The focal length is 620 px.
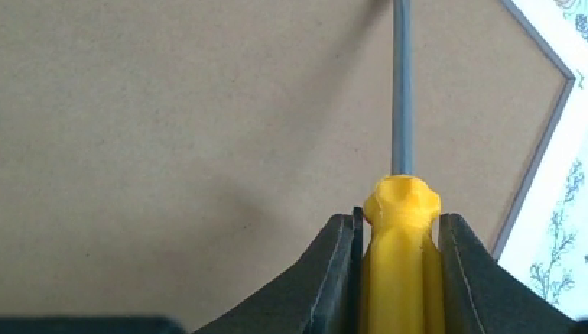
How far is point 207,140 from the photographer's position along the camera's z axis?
0.578 feet

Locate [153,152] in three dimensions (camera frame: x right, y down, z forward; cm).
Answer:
(-3.5, -0.4, 17.0)

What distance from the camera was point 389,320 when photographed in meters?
0.113

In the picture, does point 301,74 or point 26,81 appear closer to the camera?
point 26,81

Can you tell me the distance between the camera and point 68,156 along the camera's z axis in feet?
0.528

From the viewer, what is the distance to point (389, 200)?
13.4 centimetres

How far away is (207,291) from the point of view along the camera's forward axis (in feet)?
0.579

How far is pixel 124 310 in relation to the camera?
0.167 meters

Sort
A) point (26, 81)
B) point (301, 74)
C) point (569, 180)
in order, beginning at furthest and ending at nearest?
point (569, 180)
point (301, 74)
point (26, 81)

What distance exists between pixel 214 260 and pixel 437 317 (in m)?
0.079

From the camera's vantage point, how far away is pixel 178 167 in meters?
0.173

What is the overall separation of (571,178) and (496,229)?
79 mm

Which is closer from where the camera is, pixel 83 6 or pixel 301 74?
pixel 83 6

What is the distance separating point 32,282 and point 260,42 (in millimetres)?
84

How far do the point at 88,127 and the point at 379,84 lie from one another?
8.9 cm

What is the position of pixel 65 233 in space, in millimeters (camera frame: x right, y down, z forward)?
(-53, 16, 161)

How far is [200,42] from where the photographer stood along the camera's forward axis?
175 mm

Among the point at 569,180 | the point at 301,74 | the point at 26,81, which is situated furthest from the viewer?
the point at 569,180

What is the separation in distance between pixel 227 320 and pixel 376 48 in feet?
0.443

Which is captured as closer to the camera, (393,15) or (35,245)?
(35,245)

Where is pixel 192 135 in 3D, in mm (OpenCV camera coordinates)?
(-26, -9, 175)

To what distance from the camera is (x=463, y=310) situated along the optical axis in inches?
3.33

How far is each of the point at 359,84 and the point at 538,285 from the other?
5.42 inches
